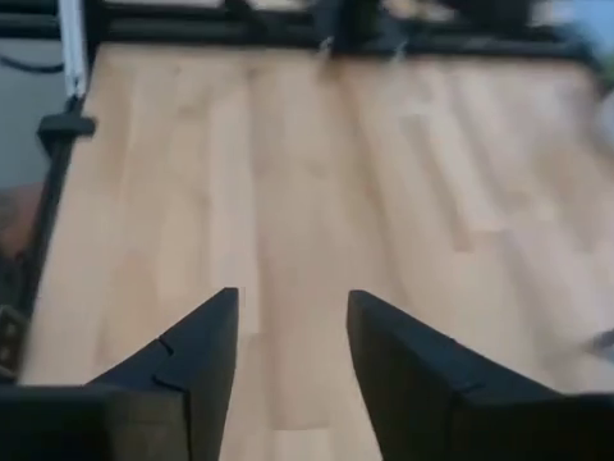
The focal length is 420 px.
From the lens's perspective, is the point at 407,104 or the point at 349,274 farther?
the point at 407,104

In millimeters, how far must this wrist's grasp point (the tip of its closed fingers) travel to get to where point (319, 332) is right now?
273

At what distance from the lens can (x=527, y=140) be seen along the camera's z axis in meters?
0.574

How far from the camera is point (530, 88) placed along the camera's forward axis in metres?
0.641

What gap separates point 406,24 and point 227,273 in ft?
1.594

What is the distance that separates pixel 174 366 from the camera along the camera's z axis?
0.205 feet

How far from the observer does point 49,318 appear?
0.332 meters

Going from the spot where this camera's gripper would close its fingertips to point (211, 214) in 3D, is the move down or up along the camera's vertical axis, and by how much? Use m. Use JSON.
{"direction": "up", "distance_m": 0.036}

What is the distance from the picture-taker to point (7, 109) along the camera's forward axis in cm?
152.3

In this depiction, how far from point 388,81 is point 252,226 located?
315 mm

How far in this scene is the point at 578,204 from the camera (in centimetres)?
52.2

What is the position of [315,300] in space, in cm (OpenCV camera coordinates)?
(0.7, 6.5, 38.9)

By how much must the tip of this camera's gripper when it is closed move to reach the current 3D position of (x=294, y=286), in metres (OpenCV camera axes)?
(-0.011, 0.033, 0.284)

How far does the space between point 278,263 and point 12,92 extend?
5.791 feet

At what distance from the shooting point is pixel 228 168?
458 mm

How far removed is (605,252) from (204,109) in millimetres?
484

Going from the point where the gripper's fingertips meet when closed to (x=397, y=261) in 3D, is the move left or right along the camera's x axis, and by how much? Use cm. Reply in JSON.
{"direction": "right", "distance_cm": 9.0}

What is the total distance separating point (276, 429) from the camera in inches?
12.65

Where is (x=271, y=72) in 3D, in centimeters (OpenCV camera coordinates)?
(-4.9, -21.5, 56.4)

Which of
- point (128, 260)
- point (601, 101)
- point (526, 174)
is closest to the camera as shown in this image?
point (128, 260)

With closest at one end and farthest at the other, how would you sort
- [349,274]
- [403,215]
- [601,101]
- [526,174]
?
1. [349,274]
2. [403,215]
3. [526,174]
4. [601,101]

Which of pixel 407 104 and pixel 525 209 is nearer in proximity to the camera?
pixel 525 209

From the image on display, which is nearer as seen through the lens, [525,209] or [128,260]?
[128,260]

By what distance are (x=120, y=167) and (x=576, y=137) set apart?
585 millimetres

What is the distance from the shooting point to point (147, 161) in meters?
0.444

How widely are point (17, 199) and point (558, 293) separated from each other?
2.282 feet

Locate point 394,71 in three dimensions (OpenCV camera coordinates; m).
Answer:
(0.124, -0.228, 0.611)
